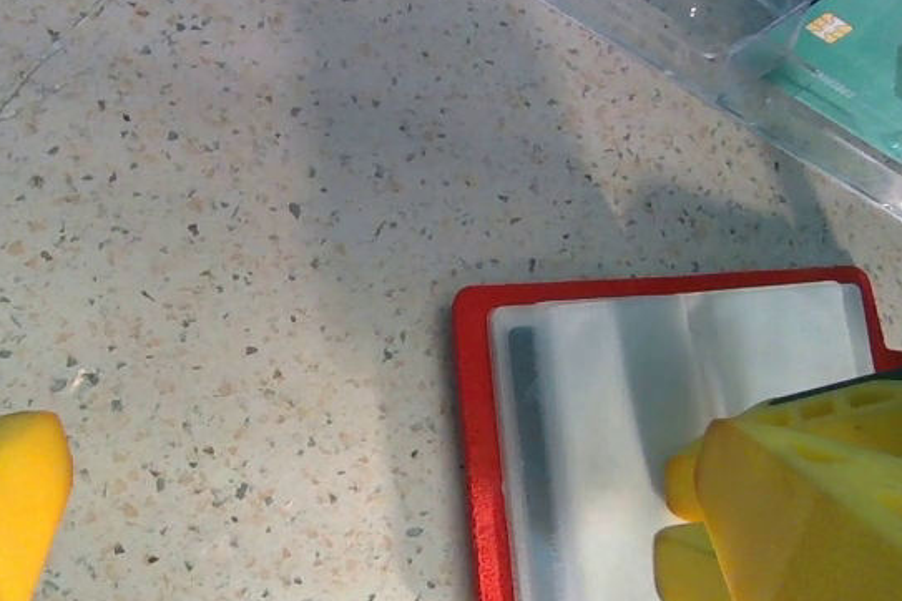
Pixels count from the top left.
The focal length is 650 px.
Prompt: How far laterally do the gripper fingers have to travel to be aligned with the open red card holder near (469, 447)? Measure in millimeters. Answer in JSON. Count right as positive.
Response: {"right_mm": 24}

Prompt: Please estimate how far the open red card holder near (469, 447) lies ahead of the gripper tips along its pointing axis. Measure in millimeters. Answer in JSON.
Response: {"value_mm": 58}

